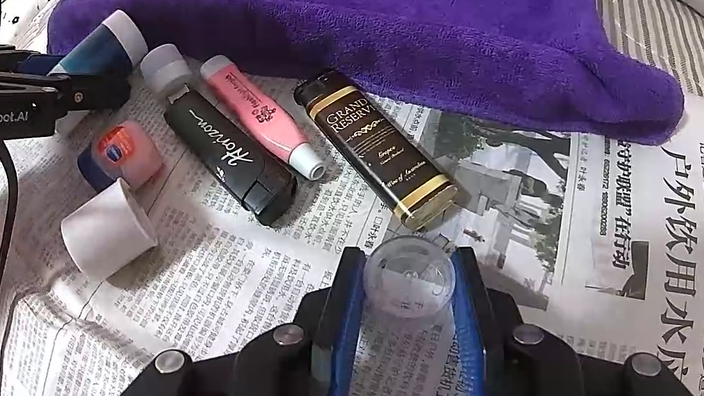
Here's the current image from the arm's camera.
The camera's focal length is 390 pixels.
If the arm is centered on the black-and-gold bottle near x=381, y=157 and needs to be centered on the black tube near x=234, y=154, does it move left or right in the camera view?
A. left
B. right
Answer: A.
Counting sideways only, which of the black tube near x=234, y=154 or the black-and-gold bottle near x=381, y=157 sits farther from the right side of the frame?
A. the black tube
B. the black-and-gold bottle
Answer: A.
